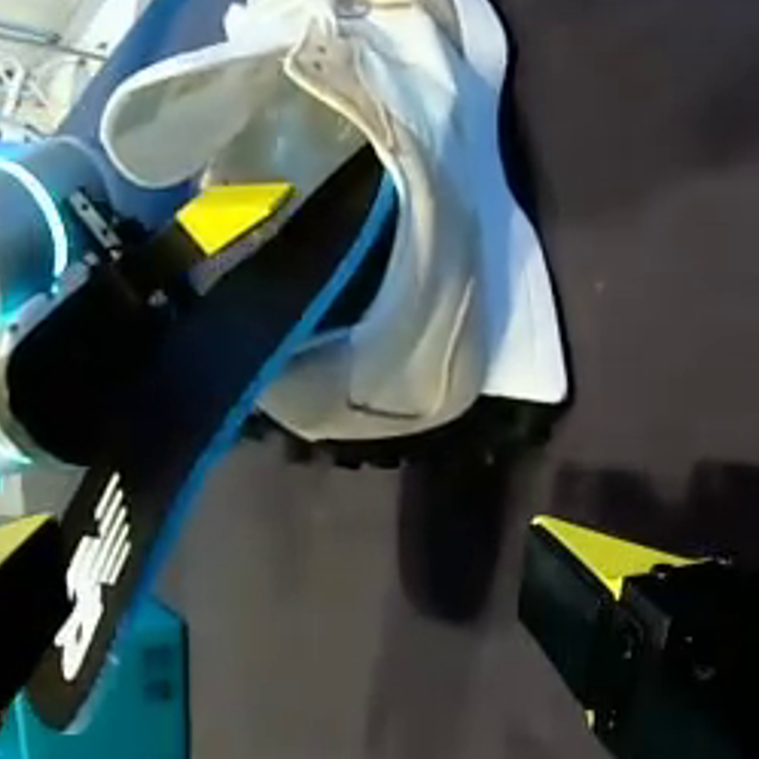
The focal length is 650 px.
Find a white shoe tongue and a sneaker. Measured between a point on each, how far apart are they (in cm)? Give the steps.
White shoe tongue: at (175, 111), depth ≈ 23.6 cm
Sneaker: at (367, 41), depth ≈ 23.5 cm
Gap across the image ≈ 7.8 cm
Depth gap = 23.6 - 23.5 = 0.1 cm
Distance = √(gap across the image² + depth gap²) = √(7.8² + 0.1²) = 7.8 cm
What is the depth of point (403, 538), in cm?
28.2
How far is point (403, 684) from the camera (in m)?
0.265
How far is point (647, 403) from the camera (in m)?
0.195
